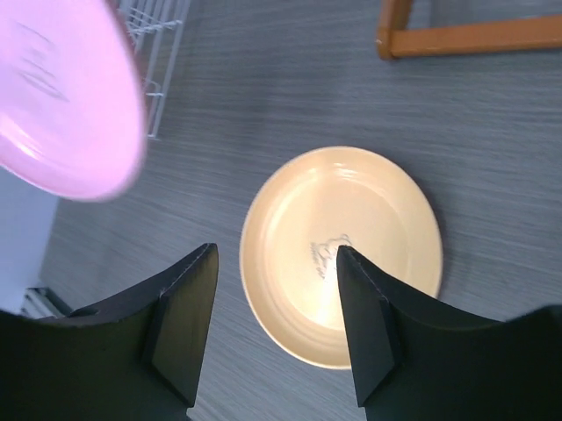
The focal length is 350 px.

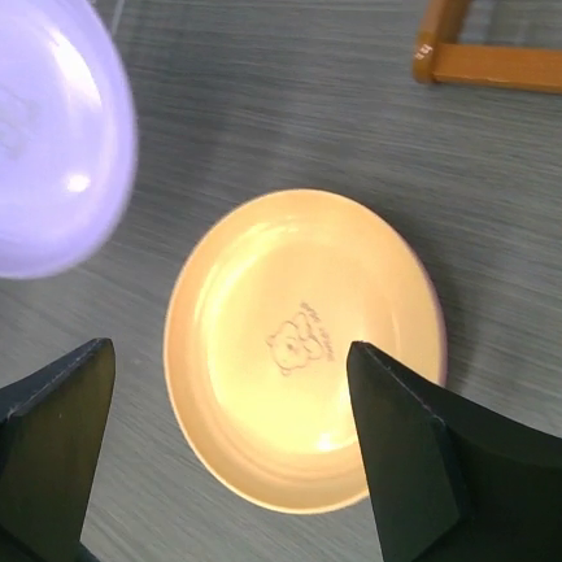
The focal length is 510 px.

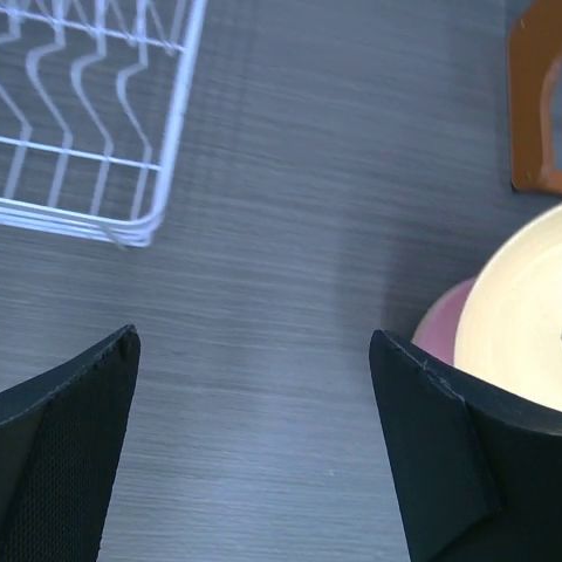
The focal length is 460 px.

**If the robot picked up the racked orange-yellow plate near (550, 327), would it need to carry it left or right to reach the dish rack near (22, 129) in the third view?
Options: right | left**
left

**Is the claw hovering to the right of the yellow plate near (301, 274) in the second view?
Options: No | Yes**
No

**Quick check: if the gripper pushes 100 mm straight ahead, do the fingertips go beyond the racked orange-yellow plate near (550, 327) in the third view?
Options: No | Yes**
Yes

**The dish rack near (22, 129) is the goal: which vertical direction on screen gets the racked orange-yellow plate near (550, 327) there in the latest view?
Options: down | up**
up

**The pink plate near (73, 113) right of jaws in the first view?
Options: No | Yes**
No

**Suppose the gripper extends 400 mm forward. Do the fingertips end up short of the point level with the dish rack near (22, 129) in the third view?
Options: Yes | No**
No

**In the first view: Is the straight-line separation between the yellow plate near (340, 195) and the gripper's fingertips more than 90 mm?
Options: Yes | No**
Yes

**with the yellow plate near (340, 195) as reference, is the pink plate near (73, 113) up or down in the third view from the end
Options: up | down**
up

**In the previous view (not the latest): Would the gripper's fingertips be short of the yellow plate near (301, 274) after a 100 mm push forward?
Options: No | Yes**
Yes

